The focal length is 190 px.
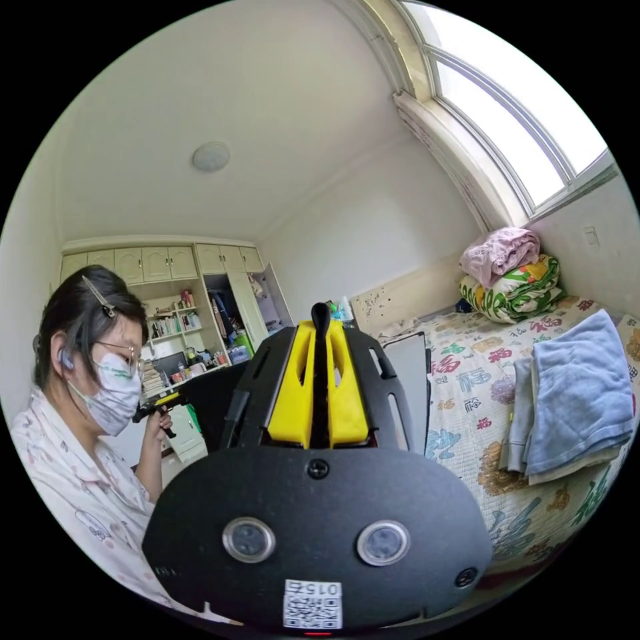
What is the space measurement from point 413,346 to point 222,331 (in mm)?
3463

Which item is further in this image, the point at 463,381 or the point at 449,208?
the point at 449,208

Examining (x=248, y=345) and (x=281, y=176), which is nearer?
(x=281, y=176)

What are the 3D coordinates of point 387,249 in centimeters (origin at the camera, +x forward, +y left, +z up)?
(309.9, -120.1, 137.9)

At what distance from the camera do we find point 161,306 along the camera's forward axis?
3.190 meters

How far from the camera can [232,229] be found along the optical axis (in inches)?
147.61

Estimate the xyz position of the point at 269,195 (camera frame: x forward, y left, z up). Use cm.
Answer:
(321.8, 105.7, 266.7)

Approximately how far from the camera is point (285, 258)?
428.5 centimetres

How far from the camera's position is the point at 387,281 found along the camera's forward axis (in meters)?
3.224

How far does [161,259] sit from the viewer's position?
279.2cm

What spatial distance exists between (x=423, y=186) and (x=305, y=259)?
282.9cm

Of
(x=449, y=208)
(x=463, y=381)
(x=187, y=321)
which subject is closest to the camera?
(x=463, y=381)

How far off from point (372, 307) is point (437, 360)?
2.183 m

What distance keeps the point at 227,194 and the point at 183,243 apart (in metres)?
1.424

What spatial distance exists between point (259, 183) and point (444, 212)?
334.2 centimetres

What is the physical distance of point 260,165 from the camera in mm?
2404

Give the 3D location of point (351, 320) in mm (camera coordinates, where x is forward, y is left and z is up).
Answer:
(3697, -606, 115)

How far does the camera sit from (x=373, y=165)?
2.803 m

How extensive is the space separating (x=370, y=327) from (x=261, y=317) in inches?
99.07

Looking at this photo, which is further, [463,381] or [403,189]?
[403,189]

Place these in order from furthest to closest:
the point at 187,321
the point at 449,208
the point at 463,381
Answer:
the point at 187,321, the point at 449,208, the point at 463,381

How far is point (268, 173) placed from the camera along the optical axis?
2.629 meters

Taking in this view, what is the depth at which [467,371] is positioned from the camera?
99.4cm
